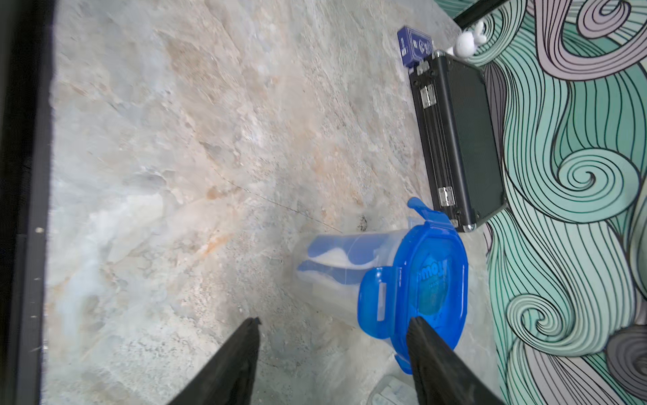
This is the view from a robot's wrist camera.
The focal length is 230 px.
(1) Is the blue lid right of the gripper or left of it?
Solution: right
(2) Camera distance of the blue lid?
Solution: 14.5 cm
